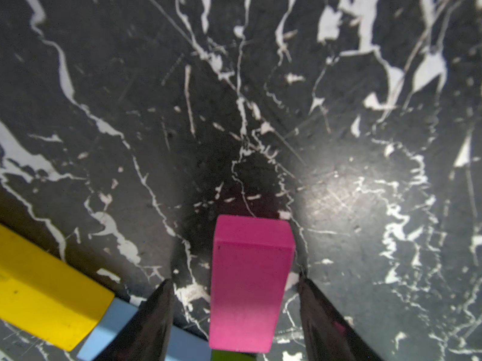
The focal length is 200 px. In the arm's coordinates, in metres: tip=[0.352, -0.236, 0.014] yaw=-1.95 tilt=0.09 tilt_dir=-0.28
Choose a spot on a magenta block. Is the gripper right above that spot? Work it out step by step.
Magenta block: at (250, 281)
Going straight down, the gripper lands at: (238, 290)
Offset right in the picture ≈ 0.004 m
Offset up in the picture ≈ 0.021 m
Picture right, in the arm's axes = (cos(yaw), sin(yaw)) = (cos(-1.95), sin(-1.95)) = (-0.370, -0.929)
Picture up, in the arm's axes = (-sin(yaw), cos(yaw)) = (0.929, -0.370)
Move = offset right × picture right + offset up × picture up = 0.004 × (-0.370, -0.929) + 0.021 × (0.929, -0.370) = (0.018, -0.011) m
Goal = tip + move = (0.352, -0.236) + (0.018, -0.011) = (0.370, -0.247) m
Distance to move = √(0.018² + (-0.011)²) = 0.021 m
Lined up (within 0.02 m)? 0.021 ≥ 0.02, so no
